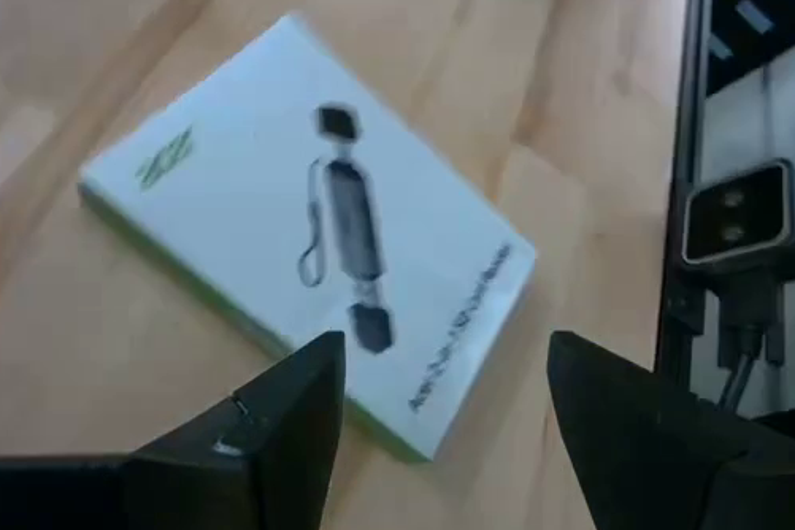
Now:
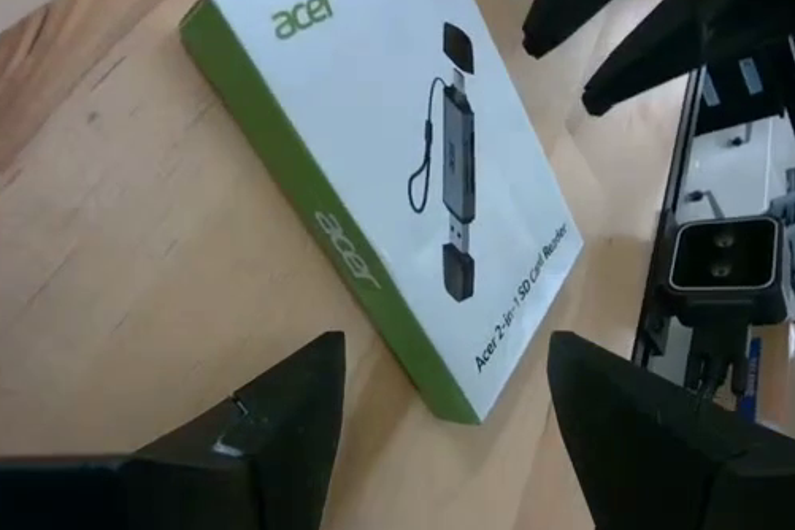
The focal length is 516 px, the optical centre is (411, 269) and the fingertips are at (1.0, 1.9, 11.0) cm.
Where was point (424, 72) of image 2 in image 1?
[300, 162]
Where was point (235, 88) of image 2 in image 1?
[131, 233]
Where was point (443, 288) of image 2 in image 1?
[356, 345]
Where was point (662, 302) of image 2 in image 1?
[682, 278]
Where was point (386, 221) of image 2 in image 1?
[278, 303]
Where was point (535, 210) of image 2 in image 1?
[463, 241]
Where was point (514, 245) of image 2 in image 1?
[441, 282]
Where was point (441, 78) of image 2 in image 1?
[321, 159]
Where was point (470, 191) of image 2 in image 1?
[373, 249]
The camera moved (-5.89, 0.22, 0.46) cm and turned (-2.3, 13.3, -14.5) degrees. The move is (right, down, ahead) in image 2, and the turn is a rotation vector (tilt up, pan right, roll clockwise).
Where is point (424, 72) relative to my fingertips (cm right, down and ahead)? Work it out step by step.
In image 1: (300, 162)
Lens distortion: small
Without the rotation = (300, 162) rotated by (2.3, -13.3, 14.5) degrees = (202, 89)
Shift in x = 202 − 424 = -222 px
Pixels from centre = 202 − 411 = -209 px
Depth = (focal length × move right − pixels from centre × move ahead) / shift = (516 × (-5.89) − (-209) × 0.46) / (-222) = (-3039.24 − (-96.14)) / (-222) = -2943.1 / (-222) = 13.3 cm
Right of the camera = (x − centre x) × depth / focal length = (424 − 411) × 13.3 / 516 = 0.3 cm
Down from the camera = (y − centre y) × depth / focal length = (72 − 269) × 13.3 / 516 = -5.1 cm
From the fingertips = (right, down, depth) − fingertips = (0.3, -5.1, 13.3) − (1.0, 1.9, 11.0) = (-0.7, -7.0, 2.3) cm
Between the fingers? no
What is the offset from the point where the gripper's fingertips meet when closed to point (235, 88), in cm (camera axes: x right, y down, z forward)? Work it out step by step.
In image 1: (131, 233)
Lens distortion: small
Without the rotation = (131, 233) rotated by (2.3, -13.3, 14.5) degrees = (-26, 105)
Shift in x = -26 − 235 = -261 px
Pixels from centre = -26 − 411 = -437 px
Depth = (focal length × move right − pixels from centre × move ahead) / shift = (516 × (-5.89) − (-437) × 0.46) / (-261) = (-3039.24 − (-201.02)) / (-261) = -2838.22 / (-261) = 10.9 cm
Right of the camera = (x − centre x) × depth / focal length = (235 − 411) × 10.9 / 516 = -3.7 cm
Down from the camera = (y − centre y) × depth / focal length = (88 − 269) × 10.9 / 516 = -3.8 cm
From the fingertips = (right, down, depth) − fingertips = (-3.7, -3.8, 10.9) − (1.0, 1.9, 11.0) = (-4.7, -5.7, -0.1) cm
Between the fingers? no
